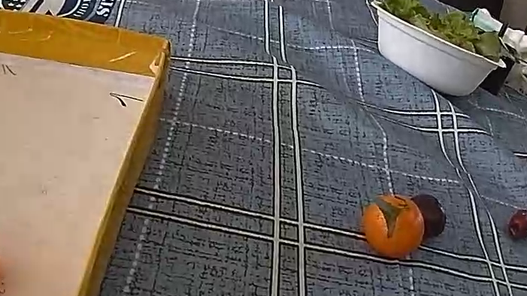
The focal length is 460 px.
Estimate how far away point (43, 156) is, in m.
0.258
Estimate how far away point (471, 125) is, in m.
0.347
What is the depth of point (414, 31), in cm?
34.9
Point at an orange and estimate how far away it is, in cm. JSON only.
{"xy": [392, 222], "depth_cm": 23.7}
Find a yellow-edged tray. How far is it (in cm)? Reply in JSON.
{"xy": [16, 126], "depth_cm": 27.2}
